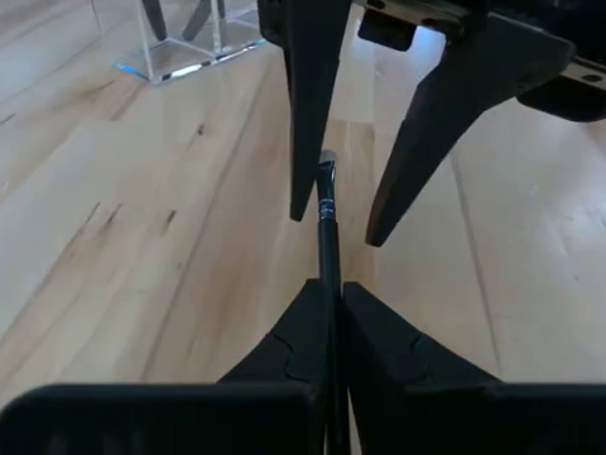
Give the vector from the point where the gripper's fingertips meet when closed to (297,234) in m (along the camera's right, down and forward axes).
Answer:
(-0.011, -0.017, 0.083)

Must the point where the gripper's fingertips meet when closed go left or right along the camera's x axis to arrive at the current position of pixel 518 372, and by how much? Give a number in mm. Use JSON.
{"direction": "right", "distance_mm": 69}

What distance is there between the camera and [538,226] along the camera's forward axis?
0.20 m

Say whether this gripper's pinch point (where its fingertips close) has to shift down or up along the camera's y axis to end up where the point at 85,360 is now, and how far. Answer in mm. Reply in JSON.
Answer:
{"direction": "down", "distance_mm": 27}

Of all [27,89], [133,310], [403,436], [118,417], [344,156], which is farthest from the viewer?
[27,89]

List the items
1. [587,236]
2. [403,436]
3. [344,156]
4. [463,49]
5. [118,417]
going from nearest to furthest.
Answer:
[118,417], [403,436], [463,49], [587,236], [344,156]

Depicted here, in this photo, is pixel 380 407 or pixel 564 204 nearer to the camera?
pixel 380 407

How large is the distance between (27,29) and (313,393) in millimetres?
442

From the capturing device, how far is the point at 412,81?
312 millimetres

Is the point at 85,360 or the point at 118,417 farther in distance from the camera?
the point at 85,360

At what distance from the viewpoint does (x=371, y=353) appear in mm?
73

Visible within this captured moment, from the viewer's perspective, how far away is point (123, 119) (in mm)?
257

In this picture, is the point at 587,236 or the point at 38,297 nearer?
the point at 38,297

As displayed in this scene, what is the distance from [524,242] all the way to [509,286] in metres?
0.03

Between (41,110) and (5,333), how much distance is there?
0.17 m

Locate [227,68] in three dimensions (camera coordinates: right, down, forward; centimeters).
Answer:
(-5.8, -12.2, 31.4)

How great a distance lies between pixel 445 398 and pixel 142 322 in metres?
0.13

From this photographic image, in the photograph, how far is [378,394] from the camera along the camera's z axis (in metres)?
0.07

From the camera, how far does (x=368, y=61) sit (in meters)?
0.34

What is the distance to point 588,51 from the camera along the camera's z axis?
0.13 m

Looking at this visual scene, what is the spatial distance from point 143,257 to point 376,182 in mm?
124

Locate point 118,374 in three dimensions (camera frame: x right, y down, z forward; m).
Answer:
(-0.064, 0.051, 0.140)

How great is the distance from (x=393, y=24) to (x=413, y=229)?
0.09m

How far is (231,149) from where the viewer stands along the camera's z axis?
9.41 inches

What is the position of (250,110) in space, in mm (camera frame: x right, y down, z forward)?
(-35, -78, 272)

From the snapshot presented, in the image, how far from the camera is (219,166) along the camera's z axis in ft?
0.75

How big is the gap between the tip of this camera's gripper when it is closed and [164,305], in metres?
0.08
